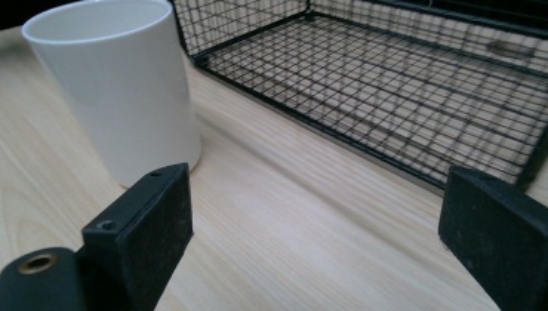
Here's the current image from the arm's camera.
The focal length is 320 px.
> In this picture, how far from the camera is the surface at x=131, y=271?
about 6.4 cm
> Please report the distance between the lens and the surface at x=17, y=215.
about 20.8 cm
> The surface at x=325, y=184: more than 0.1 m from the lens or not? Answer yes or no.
yes
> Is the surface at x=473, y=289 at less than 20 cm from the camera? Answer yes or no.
yes
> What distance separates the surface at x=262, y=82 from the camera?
about 31.3 cm
